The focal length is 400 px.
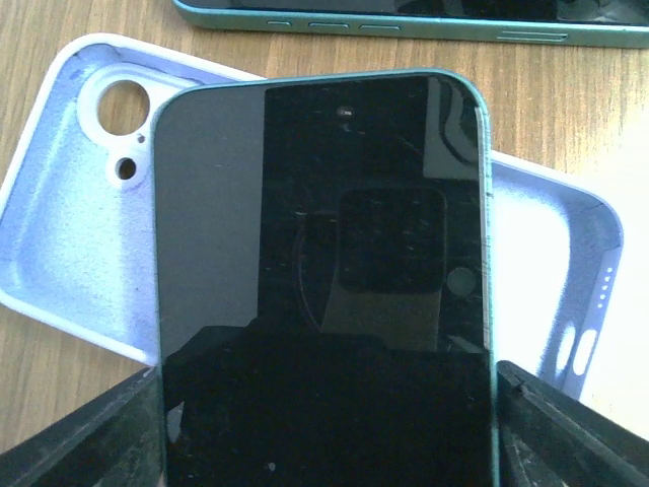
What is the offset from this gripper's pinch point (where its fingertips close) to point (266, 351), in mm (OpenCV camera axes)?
(-13, -12, -11)

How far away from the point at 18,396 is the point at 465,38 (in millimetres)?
159

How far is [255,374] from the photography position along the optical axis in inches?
3.32

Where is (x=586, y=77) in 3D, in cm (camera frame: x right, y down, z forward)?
(7.3, -4.7, 10.9)

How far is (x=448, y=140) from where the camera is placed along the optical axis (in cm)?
8.0

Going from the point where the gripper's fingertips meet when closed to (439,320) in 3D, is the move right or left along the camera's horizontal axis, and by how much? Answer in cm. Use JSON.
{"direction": "right", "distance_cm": 2.2}

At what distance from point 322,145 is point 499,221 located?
5.0 centimetres

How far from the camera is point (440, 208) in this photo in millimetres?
79

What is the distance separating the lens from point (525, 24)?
0.105m

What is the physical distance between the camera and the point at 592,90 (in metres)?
0.109

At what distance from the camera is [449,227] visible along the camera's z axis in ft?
0.260

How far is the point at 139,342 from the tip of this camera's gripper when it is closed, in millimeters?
48

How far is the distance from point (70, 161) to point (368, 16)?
92 mm

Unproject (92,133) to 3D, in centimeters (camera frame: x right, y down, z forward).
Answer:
(-6.5, -3.2, 11.1)

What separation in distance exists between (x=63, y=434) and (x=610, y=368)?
11.7 centimetres

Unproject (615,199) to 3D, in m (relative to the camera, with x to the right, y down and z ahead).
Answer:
(0.077, -0.013, 0.104)

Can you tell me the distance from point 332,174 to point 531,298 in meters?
0.059

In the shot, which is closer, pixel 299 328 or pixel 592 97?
pixel 299 328

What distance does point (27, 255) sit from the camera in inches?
4.19

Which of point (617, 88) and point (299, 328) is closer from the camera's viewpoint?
point (299, 328)

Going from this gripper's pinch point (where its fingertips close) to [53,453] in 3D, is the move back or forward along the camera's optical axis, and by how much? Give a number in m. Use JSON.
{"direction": "back", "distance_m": 0.038}

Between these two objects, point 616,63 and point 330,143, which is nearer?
point 330,143

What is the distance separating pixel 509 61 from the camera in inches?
4.38

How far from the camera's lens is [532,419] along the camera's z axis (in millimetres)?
70

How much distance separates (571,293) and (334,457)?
0.225 ft
